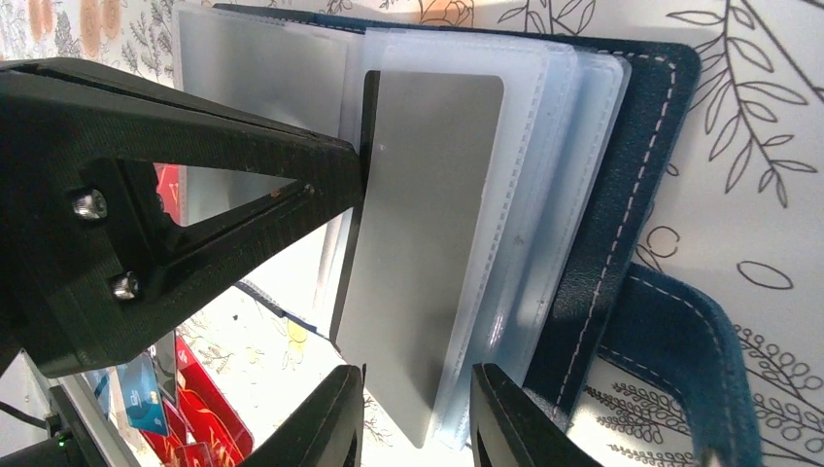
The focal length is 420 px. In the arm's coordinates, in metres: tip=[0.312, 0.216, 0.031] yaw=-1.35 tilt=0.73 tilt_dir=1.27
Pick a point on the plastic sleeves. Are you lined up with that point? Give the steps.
Plastic sleeves: at (544, 195)
Spot straight below the gripper: (449, 370)
Offset right in the image: about 0.022 m
Offset up in the image: about 0.043 m
Image right, in the arm's axes = (cos(yaw), sin(yaw)) = (cos(-1.35), sin(-1.35)) = (0.219, -0.976)
Image up, in the arm's axes = (-sin(yaw), cos(yaw)) = (0.976, 0.219)
Move = offset right * image right + offset up * image up = 0.022 * (0.219, -0.976) + 0.043 * (0.976, 0.219) = (0.047, -0.012) m
New position = tip + move = (0.312, 0.216) + (0.047, -0.012) = (0.359, 0.204) m
Distance to move = sqrt(0.047^2 + (-0.012)^2) = 0.049 m
Lined up (within 0.02 m)? 0.049 >= 0.02, so no
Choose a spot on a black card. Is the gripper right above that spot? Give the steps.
Black card: at (346, 272)
Spot straight below the gripper: (449, 370)
Offset right in the image: about -0.043 m
Offset up in the image: about 0.020 m
Image right, in the arm's axes = (cos(yaw), sin(yaw)) = (cos(-1.35), sin(-1.35)) = (0.219, -0.976)
Image up, in the arm's axes = (-sin(yaw), cos(yaw)) = (0.976, 0.219)
Move = offset right * image right + offset up * image up = -0.043 * (0.219, -0.976) + 0.020 * (0.976, 0.219) = (0.010, 0.046) m
New position = tip + move = (0.312, 0.216) + (0.010, 0.046) = (0.322, 0.262) m
Distance to move = sqrt(0.010^2 + 0.046^2) = 0.047 m
Lined up (within 0.02 m)? 0.047 >= 0.02, so no
